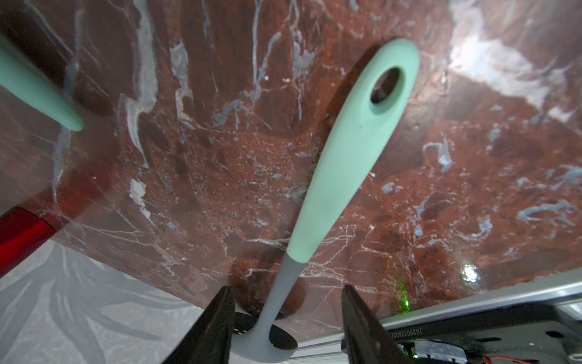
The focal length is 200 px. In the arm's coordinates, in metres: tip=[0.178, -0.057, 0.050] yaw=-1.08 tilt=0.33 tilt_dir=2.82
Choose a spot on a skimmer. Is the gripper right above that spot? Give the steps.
Skimmer: pixel (346, 151)
Spot straight below the gripper: (300, 246)
Gap right in the image ≈ 0.015 m
Gap up in the image ≈ 0.057 m
Image right, in the arm's axes = (cos(yaw), sin(yaw)) = (cos(-1.08), sin(-1.08)) = (0.471, -0.882)
Image up, in the arm's axes = (-sin(yaw), cos(yaw)) = (0.882, 0.471)
Move = gap right × image right + gap up × image up = 0.015 × (0.471, -0.882) + 0.057 × (0.882, 0.471) = (0.057, 0.014) m
Target = tip + move = (0.178, -0.057) + (0.057, 0.014) = (0.235, -0.043) m
Distance to move = √(0.057² + 0.014²) = 0.059 m
Lined up (within 0.02 m)? 0.059 ≥ 0.02, so no
